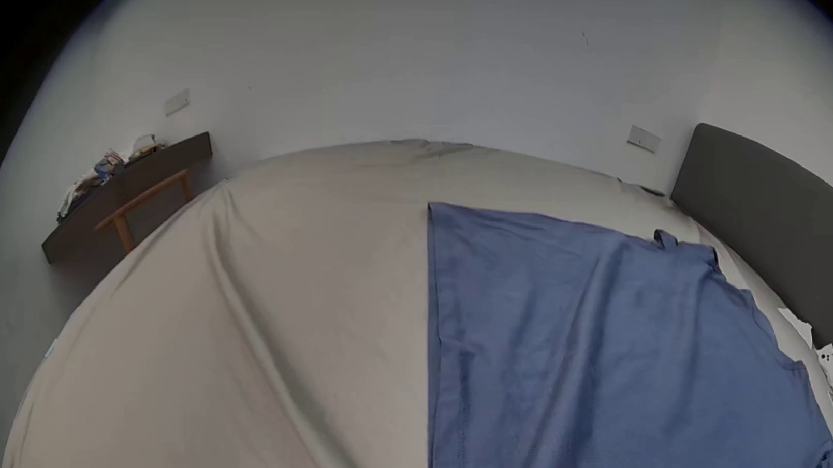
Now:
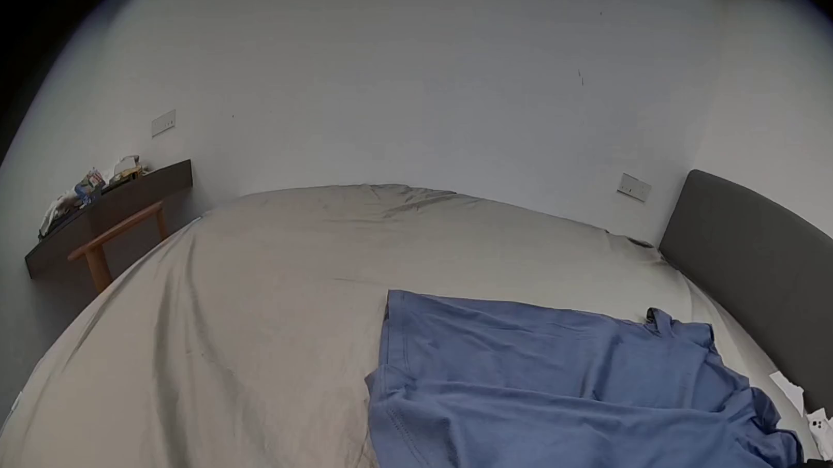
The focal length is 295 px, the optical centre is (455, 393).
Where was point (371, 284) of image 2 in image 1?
[411, 203]
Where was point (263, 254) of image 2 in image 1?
[305, 190]
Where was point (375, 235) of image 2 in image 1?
[405, 173]
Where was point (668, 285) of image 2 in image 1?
[678, 222]
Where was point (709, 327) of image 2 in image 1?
[712, 250]
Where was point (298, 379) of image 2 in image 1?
[362, 254]
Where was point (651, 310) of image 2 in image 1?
[658, 231]
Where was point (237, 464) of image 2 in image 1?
[312, 305]
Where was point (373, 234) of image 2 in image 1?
[403, 173]
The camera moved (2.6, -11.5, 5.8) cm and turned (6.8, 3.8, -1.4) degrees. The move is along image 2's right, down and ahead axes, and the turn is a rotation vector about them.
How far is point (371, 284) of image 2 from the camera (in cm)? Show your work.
In image 1: (411, 203)
Lens distortion: too large to triangulate
Depth by eye: about 40.3 cm
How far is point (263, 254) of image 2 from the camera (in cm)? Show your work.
In image 1: (305, 190)
Lens distortion: too large to triangulate
Depth by eye: about 44.6 cm
